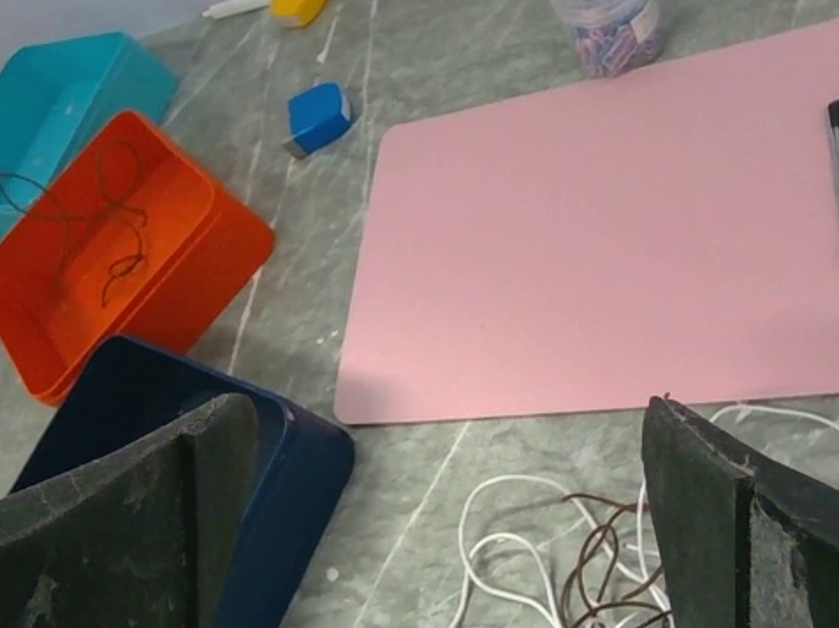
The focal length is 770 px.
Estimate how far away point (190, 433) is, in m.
0.117
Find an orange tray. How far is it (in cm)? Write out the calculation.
Position in the image: (129, 255)
Opposite edges: (22, 376), (204, 171)
Size in the image = √((204 − 22)² + (376 − 171)²) = 274 px
Actual size ≈ 20.5 cm
Depth = focal length × actual size ÷ size in the image = 770 × 20.5 ÷ 274 = 57.6 cm
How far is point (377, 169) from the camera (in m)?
0.525
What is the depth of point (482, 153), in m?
0.489
